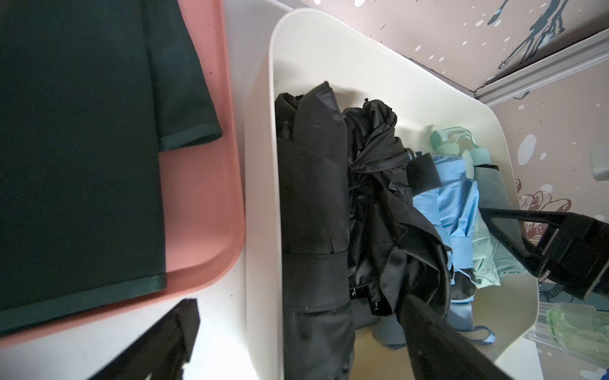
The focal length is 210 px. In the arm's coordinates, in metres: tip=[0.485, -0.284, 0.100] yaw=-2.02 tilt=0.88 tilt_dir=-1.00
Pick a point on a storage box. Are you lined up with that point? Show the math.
Storage box: at (318, 50)
Where the gripper would land if lowered vertically: (249, 283)
Error right in the picture ≈ 0.032 m
Error up in the picture ≈ 0.164 m
Picture right, in the arm's axes = (cos(yaw), sin(yaw)) = (cos(-2.02), sin(-2.02)) = (-0.434, -0.901)
Picture up, in the arm's axes = (-sin(yaw), cos(yaw)) = (0.901, -0.434)
Move = error right · picture right + error up · picture up = 0.032 · (-0.434, -0.901) + 0.164 · (0.901, -0.434) = (0.134, -0.100) m
Target = tip + move = (0.485, -0.284) + (0.134, -0.100) = (0.619, -0.384) m
Length of the move = √(0.134² + (-0.100)²) = 0.167 m
Lined up (within 0.02 m)? 0.167 ≥ 0.02, so no
